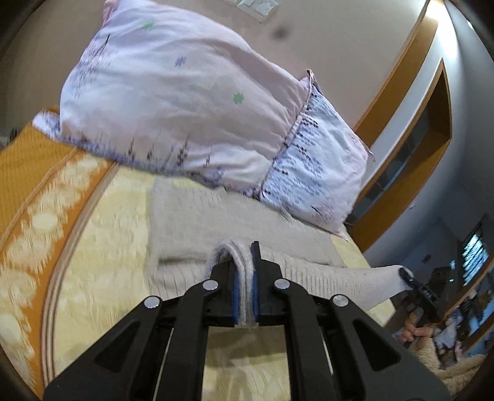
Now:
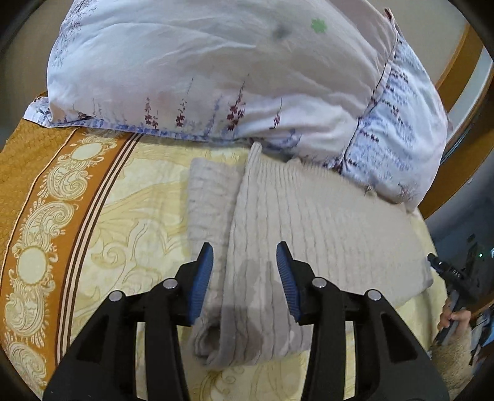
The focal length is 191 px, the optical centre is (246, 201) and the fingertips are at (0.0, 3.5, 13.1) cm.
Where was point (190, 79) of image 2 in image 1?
[159, 130]
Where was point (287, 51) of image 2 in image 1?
[215, 116]
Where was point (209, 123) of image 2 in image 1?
[166, 159]
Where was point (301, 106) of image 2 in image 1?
[225, 151]
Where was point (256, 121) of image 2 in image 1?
[194, 160]
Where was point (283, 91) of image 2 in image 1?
[213, 141]
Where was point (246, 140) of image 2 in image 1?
[188, 173]
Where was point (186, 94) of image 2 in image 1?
[156, 140]
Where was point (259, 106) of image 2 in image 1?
[197, 151]
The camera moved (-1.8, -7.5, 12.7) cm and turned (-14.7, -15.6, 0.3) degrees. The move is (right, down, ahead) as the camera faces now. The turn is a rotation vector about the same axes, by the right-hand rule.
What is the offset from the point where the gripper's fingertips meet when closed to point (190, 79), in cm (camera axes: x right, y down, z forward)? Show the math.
Match in image 1: (159, 130)
Lens distortion: too large to triangulate
Depth ~ 16.1 cm
Right of the camera ~ -5.7 cm
Down from the camera ~ -12.5 cm
Offset = (right, down, depth) - fingertips = (-5.7, -12.5, 16.1) - (0.0, 3.5, 13.1) = (-5.7, -16.0, 3.0) cm
If I closed now, would that point be between the fingertips? no
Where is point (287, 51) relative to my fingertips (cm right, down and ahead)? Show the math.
Match in image 1: (215, 116)
Lens distortion: too large to triangulate
Depth ~ 15.9 cm
Right of the camera ~ 4.6 cm
Down from the camera ~ -16.7 cm
Offset = (right, down, depth) - fingertips = (4.6, -16.7, 15.9) - (0.0, 3.5, 13.1) = (4.6, -20.2, 2.8) cm
If I closed now, would that point be between the fingertips? no
